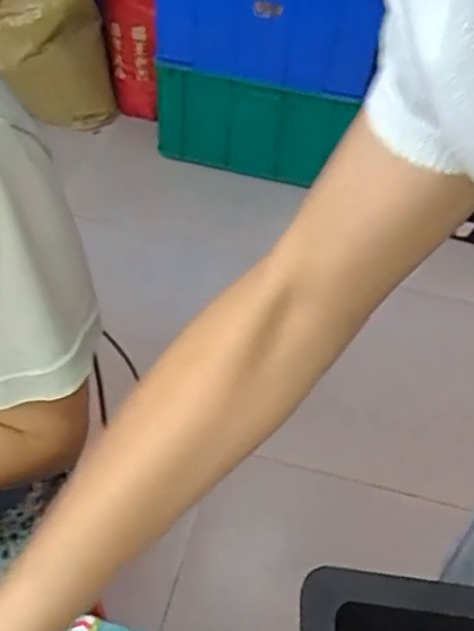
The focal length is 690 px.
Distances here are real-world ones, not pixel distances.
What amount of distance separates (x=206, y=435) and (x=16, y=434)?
230mm

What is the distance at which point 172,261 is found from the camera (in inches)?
70.11

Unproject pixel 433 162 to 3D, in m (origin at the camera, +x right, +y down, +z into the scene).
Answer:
(0.071, -0.055, 0.258)

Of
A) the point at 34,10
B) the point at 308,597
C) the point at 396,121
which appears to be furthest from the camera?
the point at 34,10

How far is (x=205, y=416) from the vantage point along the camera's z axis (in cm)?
31.3

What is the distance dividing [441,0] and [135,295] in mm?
1566

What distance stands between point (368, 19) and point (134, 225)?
0.72 metres

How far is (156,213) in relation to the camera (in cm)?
179.6

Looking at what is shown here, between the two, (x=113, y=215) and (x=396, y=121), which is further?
(x=113, y=215)

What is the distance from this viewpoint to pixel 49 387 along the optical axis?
0.45 meters

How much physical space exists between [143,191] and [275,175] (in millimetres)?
416

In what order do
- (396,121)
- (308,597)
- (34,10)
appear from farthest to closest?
(34,10) > (308,597) > (396,121)

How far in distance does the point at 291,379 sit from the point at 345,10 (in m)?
1.43

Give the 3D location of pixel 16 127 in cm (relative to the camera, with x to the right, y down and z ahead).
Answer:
(-13.2, -11.2, 41.9)

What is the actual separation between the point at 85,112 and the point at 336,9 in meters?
0.75

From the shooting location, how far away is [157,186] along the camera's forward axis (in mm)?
1850

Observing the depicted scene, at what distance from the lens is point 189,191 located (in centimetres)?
186.4

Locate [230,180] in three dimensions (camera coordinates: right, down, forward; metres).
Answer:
(-0.021, -0.364, 1.904)

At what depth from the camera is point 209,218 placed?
5.994 feet

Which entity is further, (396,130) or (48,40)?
(48,40)

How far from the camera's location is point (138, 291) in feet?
5.77

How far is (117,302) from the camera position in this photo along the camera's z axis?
1750 mm
